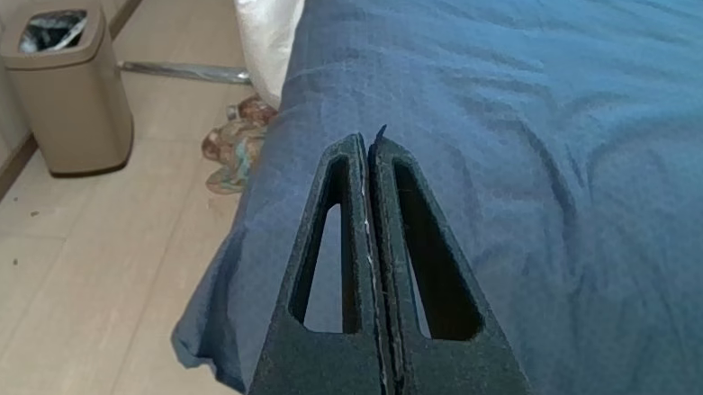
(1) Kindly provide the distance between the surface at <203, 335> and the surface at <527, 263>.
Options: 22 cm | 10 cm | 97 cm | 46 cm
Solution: 22 cm
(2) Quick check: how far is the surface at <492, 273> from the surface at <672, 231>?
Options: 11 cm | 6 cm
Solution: 11 cm
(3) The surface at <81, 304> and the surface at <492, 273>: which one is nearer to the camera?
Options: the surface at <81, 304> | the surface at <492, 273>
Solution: the surface at <492, 273>
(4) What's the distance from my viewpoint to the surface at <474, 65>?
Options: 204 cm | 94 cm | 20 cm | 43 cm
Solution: 43 cm
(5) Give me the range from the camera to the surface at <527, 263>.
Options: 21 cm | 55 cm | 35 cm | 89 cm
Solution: 35 cm
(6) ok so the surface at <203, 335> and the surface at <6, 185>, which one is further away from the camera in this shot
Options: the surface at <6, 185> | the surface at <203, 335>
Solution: the surface at <6, 185>
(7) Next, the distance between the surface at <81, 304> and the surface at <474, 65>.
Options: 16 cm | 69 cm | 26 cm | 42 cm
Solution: 69 cm
